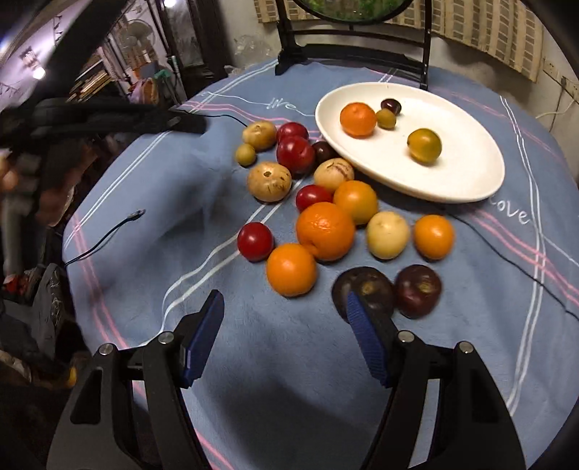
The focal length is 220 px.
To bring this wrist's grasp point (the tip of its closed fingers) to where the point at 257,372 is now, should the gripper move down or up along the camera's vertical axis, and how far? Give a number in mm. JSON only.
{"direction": "down", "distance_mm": 62}

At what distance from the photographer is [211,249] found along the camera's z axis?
0.656ft

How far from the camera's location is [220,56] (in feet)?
3.626

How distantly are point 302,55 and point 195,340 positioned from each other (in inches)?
24.38

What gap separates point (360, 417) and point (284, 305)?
0.105 meters

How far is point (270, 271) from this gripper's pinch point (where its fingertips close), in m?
0.032

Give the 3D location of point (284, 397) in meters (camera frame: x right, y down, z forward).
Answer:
(-0.002, 0.113, 0.126)

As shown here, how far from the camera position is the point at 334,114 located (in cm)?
25.9

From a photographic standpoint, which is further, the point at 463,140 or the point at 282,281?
the point at 463,140

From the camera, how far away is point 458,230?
0.165 m

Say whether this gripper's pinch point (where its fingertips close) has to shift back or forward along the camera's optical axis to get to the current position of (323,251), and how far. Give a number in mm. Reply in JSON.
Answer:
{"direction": "forward", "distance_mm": 31}

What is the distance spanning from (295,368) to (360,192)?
144 mm

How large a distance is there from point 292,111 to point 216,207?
196mm

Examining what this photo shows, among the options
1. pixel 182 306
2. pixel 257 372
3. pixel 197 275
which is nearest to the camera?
pixel 257 372

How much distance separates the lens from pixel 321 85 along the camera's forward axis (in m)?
0.346

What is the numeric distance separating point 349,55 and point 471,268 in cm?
50.2

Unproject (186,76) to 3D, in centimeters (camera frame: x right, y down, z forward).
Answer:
(-81.3, -130.2, 133.2)

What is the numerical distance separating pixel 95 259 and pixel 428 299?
0.382m

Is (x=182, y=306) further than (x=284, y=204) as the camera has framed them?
No

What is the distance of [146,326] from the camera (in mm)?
166

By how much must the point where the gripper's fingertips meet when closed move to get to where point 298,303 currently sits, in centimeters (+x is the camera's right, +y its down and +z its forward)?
(0.8, 1.5, 3.6)

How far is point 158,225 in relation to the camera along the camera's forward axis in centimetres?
23.3

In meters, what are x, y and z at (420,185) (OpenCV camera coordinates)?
(0.137, -0.051, 0.193)

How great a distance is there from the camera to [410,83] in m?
0.342

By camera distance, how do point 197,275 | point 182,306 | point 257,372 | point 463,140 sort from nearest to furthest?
1. point 257,372
2. point 182,306
3. point 197,275
4. point 463,140

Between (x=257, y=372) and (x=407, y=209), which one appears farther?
(x=407, y=209)

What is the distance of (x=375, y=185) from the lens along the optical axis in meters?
0.211
